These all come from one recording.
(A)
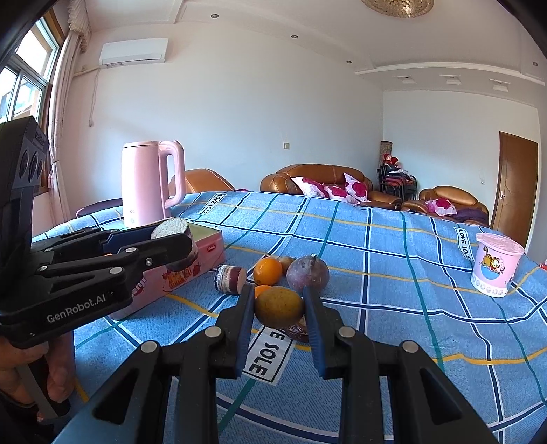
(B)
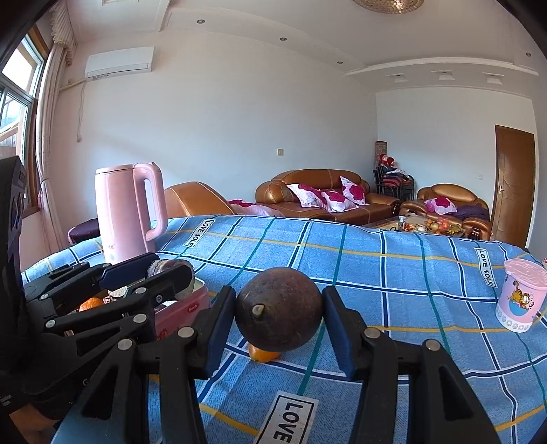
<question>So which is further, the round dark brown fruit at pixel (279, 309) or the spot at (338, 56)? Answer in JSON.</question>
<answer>{"value": "spot at (338, 56)"}</answer>
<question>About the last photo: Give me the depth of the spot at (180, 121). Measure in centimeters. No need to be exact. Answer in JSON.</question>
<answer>{"value_cm": 203}</answer>
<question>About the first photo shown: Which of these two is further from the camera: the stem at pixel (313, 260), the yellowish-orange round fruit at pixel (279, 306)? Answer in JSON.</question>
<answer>{"value": "stem"}</answer>
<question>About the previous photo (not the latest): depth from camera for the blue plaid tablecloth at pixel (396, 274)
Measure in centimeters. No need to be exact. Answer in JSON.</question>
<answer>{"value_cm": 28}</answer>
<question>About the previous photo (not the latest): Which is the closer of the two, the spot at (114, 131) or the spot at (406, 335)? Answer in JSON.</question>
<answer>{"value": "spot at (406, 335)"}</answer>
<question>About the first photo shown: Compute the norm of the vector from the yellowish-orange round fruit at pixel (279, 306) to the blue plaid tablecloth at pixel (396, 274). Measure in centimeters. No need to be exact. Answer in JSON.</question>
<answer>{"value_cm": 25}</answer>
